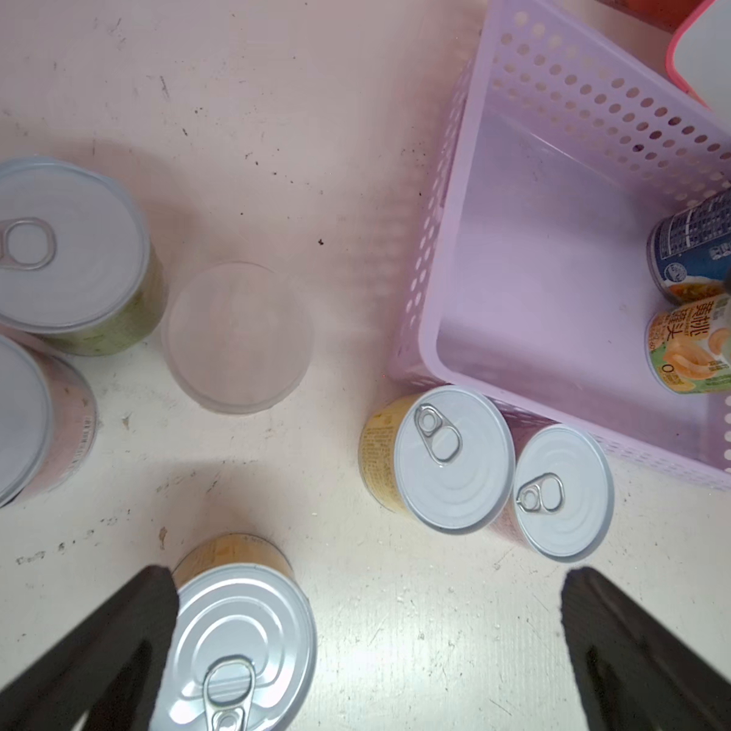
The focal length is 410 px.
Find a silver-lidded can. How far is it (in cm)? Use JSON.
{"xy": [50, 260], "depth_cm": 17.5}
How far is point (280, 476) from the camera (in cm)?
24.9
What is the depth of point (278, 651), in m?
0.18
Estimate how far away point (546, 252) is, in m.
0.34
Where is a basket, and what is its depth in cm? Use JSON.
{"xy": [579, 148], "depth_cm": 36.0}
